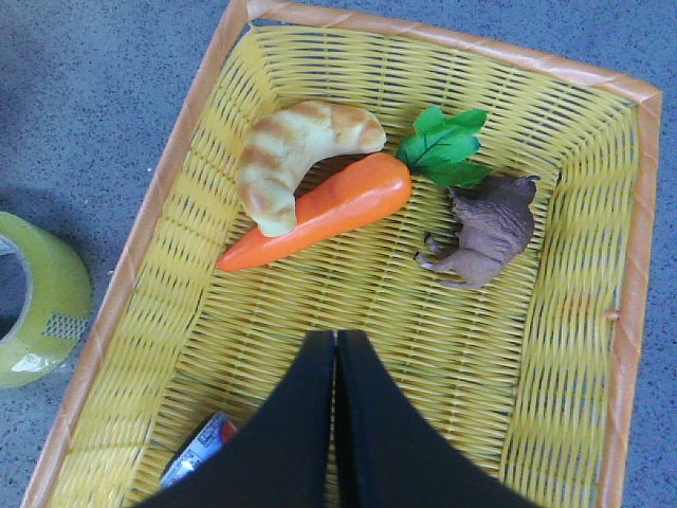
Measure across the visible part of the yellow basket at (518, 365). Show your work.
True size ≈ 29.5 cm
Opposite edges: (123, 249), (642, 319)
Size in pixels = √((642 − 123)² + (319 − 249)²) = 524 px
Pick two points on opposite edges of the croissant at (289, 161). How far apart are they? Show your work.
True size ≈ 10.1 cm
Opposite edges: (242, 204), (351, 107)
Size in pixels = √((351 − 242)² + (204 − 107)²) = 146 px
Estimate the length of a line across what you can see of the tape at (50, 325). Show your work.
True size ≈ 9.3 cm
Opposite edges: (45, 232), (45, 374)
Size in pixels = 374 − 232 = 142 px
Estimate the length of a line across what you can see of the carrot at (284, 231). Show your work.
True size ≈ 14.3 cm
Opposite edges: (217, 265), (408, 170)
Size in pixels = √((408 − 217)² + (265 − 170)²) = 213 px
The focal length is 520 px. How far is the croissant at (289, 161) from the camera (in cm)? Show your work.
Depth = focal length × true size ÷ size in pixels = 520 × 10.1 ÷ 146 = 36.0 cm
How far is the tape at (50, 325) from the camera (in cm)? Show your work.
Depth = focal length × true size ÷ size in pixels = 520 × 9.3 ÷ 142 = 34.1 cm
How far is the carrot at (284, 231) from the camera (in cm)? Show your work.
Depth = focal length × true size ÷ size in pixels = 520 × 14.3 ÷ 213 = 34.9 cm
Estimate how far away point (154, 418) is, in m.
0.33
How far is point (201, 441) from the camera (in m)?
0.29
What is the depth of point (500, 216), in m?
0.34
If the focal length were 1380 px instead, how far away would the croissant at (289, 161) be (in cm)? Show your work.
Depth = focal length × true size ÷ size in pixels = 1380 × 10.1 ÷ 146 = 95.5 cm
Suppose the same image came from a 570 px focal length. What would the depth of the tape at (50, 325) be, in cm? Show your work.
Depth = focal length × true size ÷ size in pixels = 570 × 9.3 ÷ 142 = 37.3 cm
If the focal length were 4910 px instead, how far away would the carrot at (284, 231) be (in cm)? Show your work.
Depth = focal length × true size ÷ size in pixels = 4910 × 14.3 ÷ 213 = 329.6 cm
